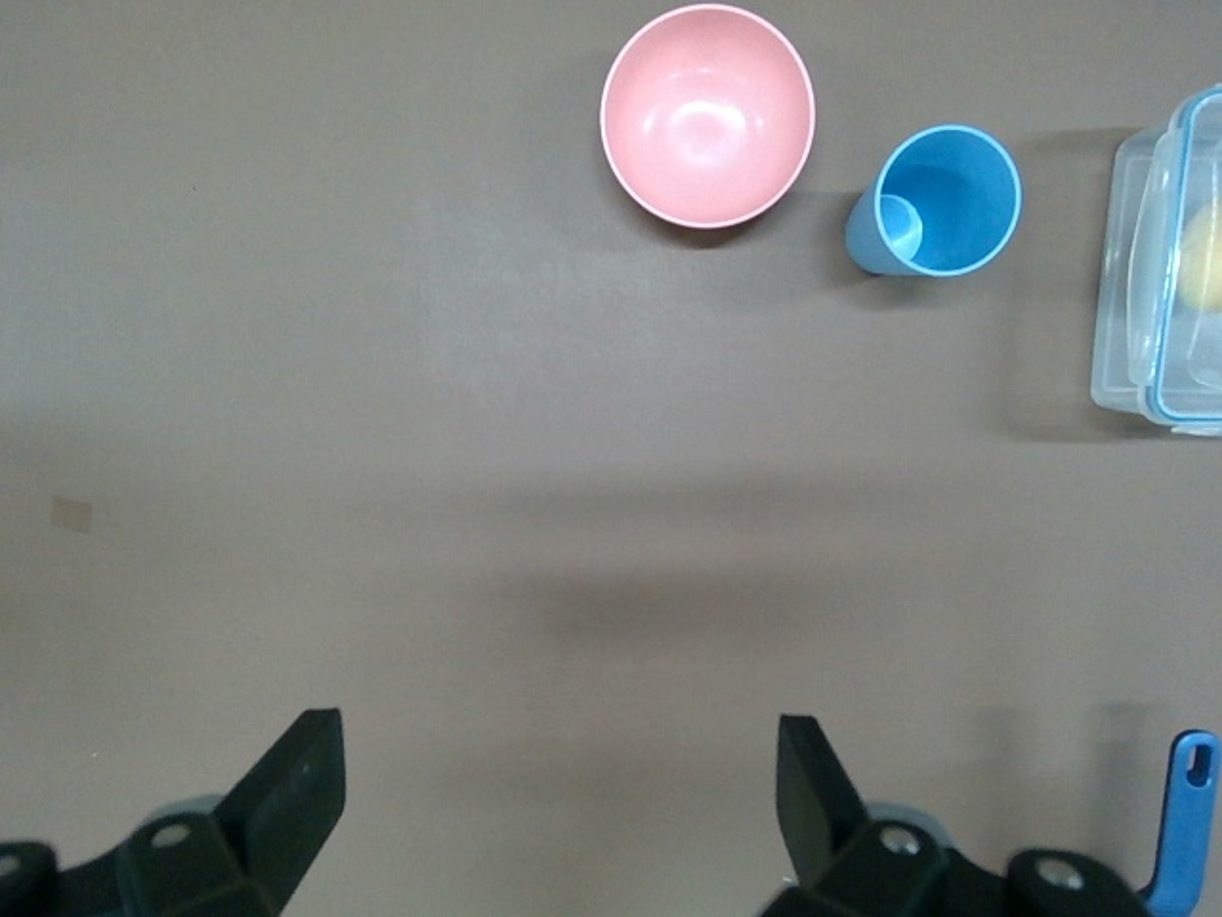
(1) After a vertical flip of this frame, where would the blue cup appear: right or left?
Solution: Right.
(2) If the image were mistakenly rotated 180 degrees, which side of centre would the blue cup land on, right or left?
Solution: Left.
